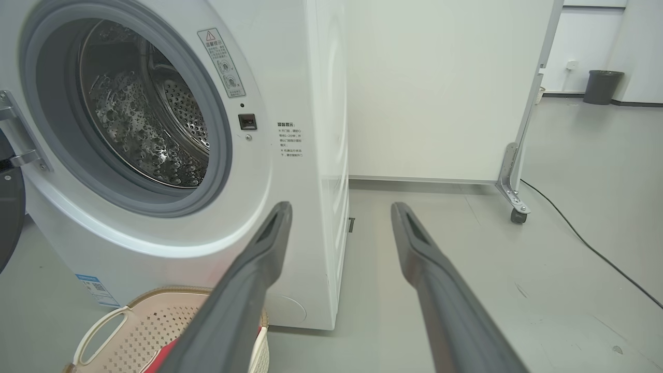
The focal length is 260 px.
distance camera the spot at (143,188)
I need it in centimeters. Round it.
45 centimeters
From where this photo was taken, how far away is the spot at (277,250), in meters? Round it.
0.08 meters
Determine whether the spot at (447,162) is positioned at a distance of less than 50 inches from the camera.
Yes
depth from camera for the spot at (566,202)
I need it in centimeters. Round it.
89 centimeters
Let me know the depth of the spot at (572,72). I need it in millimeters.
2346 millimeters
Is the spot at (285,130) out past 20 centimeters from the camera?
Yes
